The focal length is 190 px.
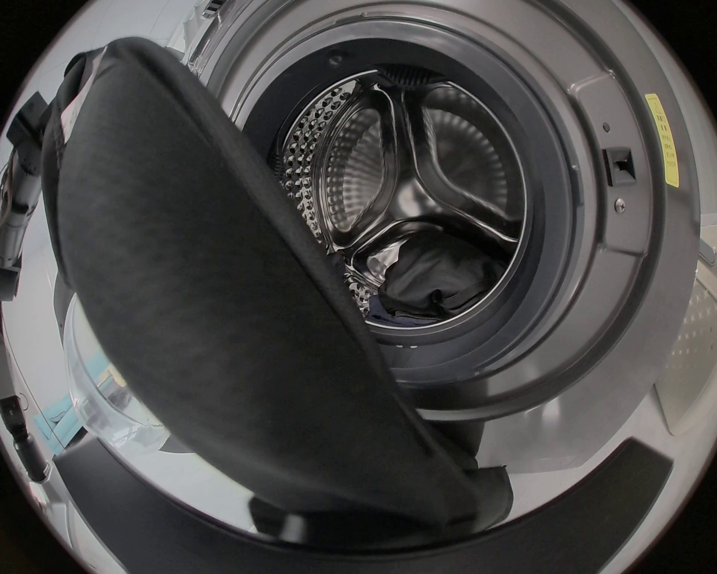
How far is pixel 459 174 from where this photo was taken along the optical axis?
1.021 feet

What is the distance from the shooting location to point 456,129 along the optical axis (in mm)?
281

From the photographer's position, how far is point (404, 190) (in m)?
0.358

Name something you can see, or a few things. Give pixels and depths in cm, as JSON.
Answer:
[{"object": "shiny perforated drum", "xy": [418, 172], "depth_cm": 32.9}]

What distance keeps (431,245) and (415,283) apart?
71mm

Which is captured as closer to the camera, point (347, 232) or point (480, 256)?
point (480, 256)

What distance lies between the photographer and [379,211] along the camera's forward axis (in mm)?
409

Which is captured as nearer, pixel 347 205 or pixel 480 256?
pixel 480 256

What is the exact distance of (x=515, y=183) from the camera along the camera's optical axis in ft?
0.902

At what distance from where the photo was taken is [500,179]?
0.289 m

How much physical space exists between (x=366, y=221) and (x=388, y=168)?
13.0 cm

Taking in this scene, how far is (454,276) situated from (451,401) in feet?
0.473

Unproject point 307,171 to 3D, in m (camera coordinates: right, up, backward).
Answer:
(-0.121, 0.271, -0.407)

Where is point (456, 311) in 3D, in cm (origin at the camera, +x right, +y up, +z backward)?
(11.7, -3.0, -21.7)

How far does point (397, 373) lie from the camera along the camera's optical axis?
0.207 m

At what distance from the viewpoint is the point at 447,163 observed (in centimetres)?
31.0

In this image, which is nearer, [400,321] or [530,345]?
[530,345]

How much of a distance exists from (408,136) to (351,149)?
13.8 cm
